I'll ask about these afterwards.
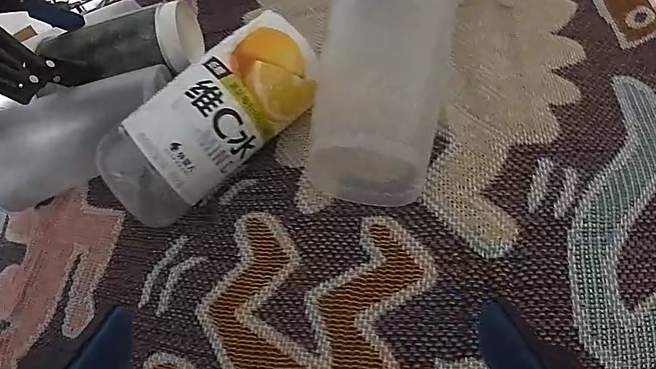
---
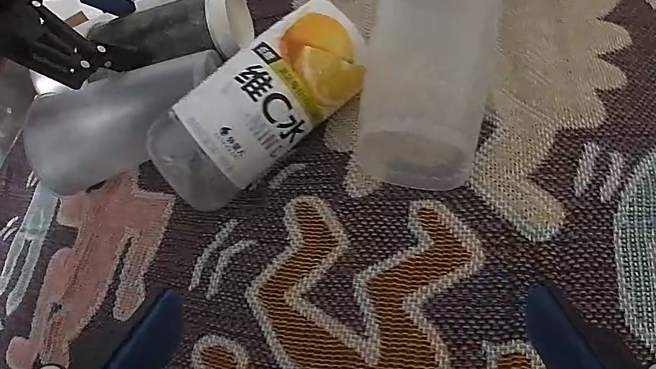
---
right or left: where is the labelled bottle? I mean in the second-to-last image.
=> left
